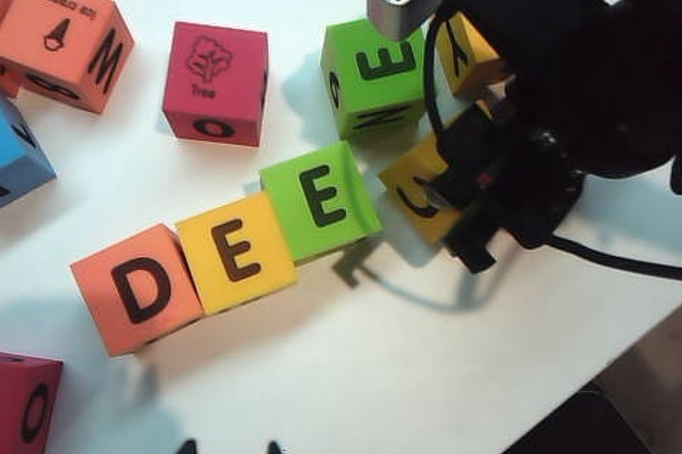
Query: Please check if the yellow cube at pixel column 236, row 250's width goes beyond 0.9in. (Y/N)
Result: Y
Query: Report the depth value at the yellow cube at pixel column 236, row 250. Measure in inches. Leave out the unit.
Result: 13.0
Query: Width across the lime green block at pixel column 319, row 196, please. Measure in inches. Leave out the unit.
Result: 1.9
